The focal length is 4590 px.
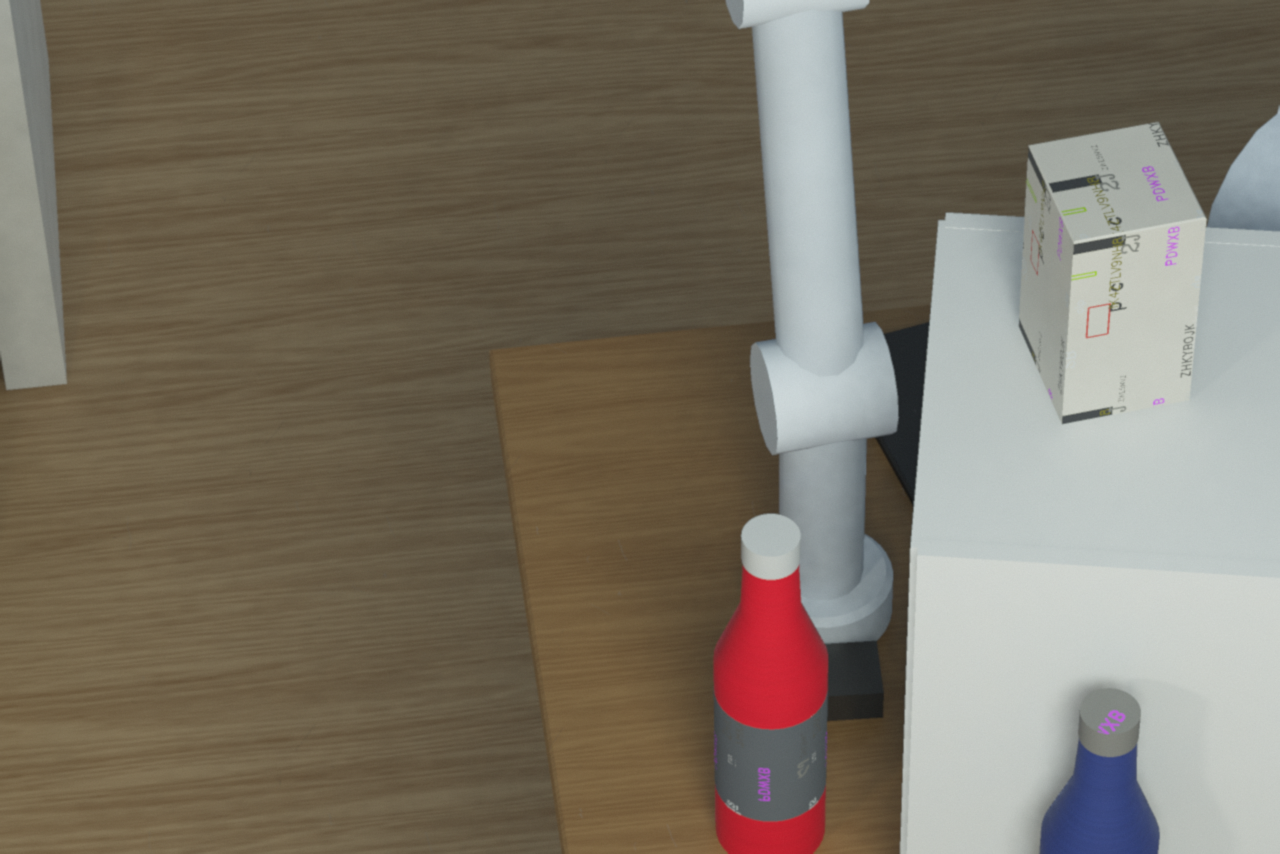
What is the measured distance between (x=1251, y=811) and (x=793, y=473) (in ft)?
1.084

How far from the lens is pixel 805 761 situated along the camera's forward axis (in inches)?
95.51

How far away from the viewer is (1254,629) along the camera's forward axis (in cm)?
224.4

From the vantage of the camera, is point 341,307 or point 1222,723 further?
point 341,307

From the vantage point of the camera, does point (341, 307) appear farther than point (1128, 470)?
Yes

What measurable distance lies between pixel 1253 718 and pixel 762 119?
40.5 cm

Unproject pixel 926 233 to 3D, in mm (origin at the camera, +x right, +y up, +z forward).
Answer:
(238, 161, 3809)

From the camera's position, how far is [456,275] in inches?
148.97

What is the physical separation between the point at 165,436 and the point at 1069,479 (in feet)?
4.963

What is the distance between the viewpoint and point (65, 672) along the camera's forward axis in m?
3.483

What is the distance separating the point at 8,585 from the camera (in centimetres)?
354.8

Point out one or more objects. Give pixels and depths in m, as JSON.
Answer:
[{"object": "bottle", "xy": [770, 704], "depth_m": 2.385}]

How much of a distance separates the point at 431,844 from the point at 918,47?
0.969m

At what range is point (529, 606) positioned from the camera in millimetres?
2620

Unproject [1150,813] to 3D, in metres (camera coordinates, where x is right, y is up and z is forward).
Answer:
(0.256, -0.194, 2.303)

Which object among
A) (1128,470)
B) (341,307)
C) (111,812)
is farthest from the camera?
(341,307)

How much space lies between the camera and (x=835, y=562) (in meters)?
2.550

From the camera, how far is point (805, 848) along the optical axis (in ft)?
8.130
